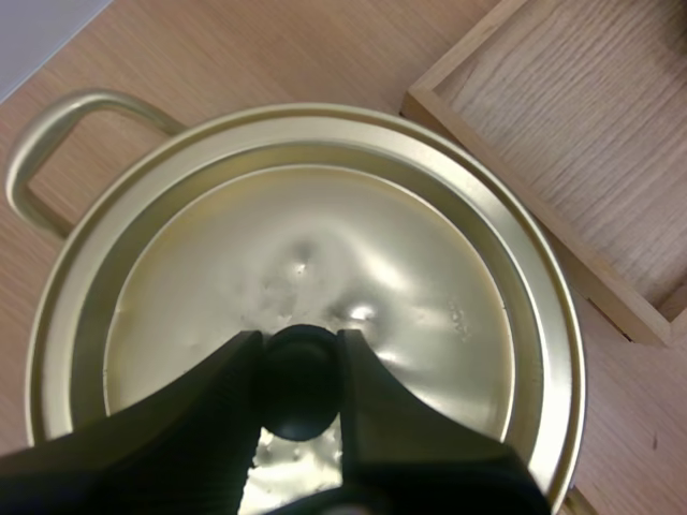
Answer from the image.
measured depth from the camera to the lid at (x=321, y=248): 14.8 centimetres
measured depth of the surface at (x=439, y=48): 21.3 centimetres
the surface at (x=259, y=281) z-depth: 14.8 centimetres
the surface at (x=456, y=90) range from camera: 20.2 centimetres
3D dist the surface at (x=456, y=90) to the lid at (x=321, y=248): 11.3 centimetres
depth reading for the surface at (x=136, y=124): 21.1 centimetres
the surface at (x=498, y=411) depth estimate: 13.9 centimetres
